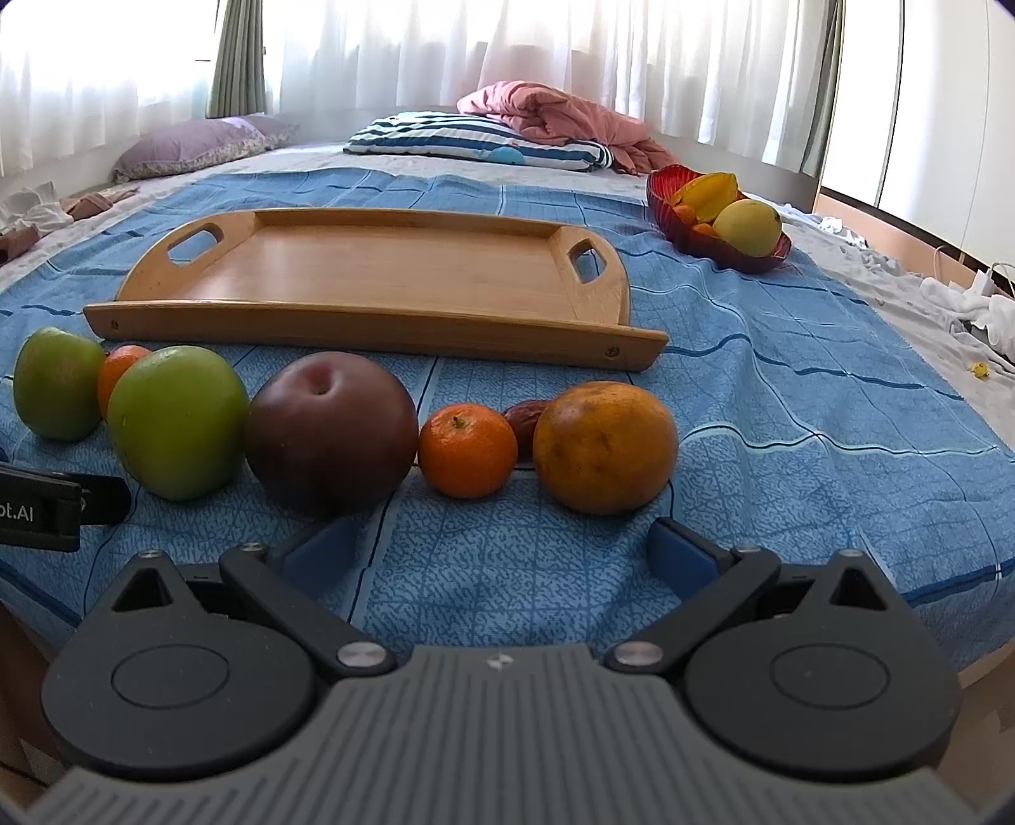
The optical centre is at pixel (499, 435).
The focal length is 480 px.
Q: pos of the small tangerine relative to cam, x right, y down, z forward, in cm
A: (-1.2, 1.5, 16.0)
Q: In cm, what is the displacement from the camera's optical center to the dark red apple? Use the axes x right, y down, z forward.
A: (-5.2, 0.9, 13.9)
